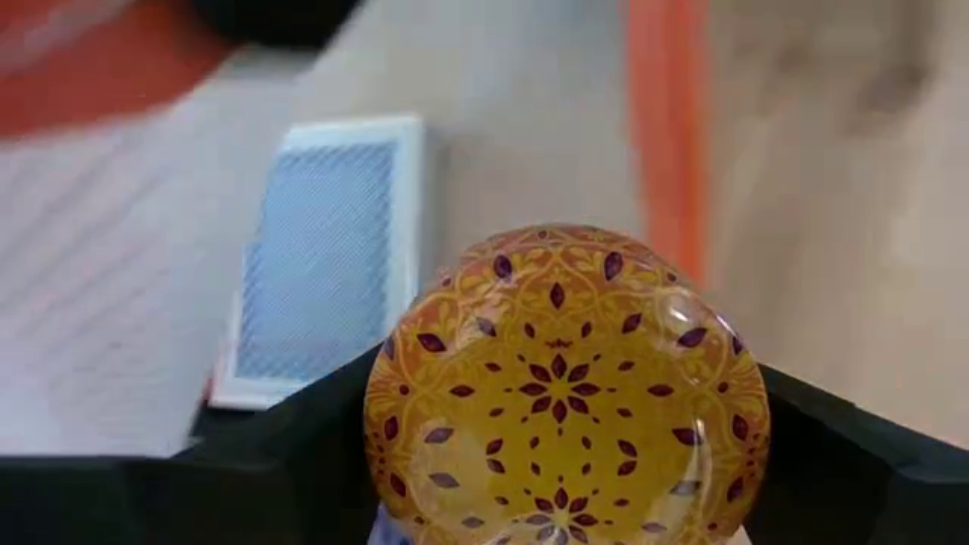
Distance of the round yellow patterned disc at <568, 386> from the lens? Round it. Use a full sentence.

From the viewpoint of this photo, the round yellow patterned disc at <568, 386> is 7 centimetres away.

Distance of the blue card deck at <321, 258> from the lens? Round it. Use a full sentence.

From the viewpoint of this photo, the blue card deck at <321, 258> is 17 centimetres away.

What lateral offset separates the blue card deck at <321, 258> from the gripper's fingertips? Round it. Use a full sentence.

To line the gripper up with the blue card deck at <321, 258>, it needs to move 7 centimetres left.

